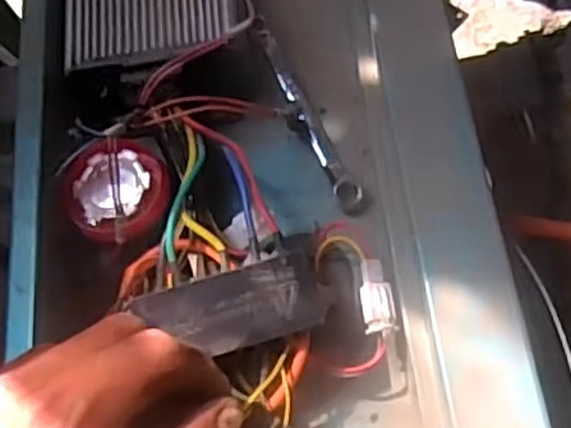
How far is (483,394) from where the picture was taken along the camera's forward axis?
1.060 feet

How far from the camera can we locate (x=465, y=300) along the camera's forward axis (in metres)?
0.34

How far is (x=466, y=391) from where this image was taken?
0.33 metres

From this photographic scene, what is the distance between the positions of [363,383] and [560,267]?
356 mm

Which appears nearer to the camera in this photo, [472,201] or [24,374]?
[24,374]

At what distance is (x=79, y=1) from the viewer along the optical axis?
44.0cm

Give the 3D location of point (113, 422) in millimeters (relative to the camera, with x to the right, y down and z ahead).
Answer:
(-59, 72, 279)

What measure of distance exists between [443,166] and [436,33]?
3.11 inches

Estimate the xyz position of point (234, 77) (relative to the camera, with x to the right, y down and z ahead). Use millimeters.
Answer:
(-29, -78, 452)

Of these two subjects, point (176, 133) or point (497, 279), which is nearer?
point (497, 279)

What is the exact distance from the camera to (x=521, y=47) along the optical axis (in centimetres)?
76.7

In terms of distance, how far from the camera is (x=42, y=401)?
0.27 metres

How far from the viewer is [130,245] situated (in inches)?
15.40

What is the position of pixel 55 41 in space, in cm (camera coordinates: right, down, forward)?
(-12.2, -9.1, 42.3)

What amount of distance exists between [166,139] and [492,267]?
0.18 metres

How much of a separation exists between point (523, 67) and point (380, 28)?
403 millimetres

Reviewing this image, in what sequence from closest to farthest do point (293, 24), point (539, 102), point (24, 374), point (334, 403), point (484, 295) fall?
point (24, 374) → point (484, 295) → point (334, 403) → point (293, 24) → point (539, 102)

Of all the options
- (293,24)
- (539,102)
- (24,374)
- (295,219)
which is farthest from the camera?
(539,102)

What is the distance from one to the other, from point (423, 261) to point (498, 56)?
18.04 inches

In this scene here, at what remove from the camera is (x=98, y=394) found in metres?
0.28

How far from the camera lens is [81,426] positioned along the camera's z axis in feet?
0.89

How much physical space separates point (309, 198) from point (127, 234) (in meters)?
0.10
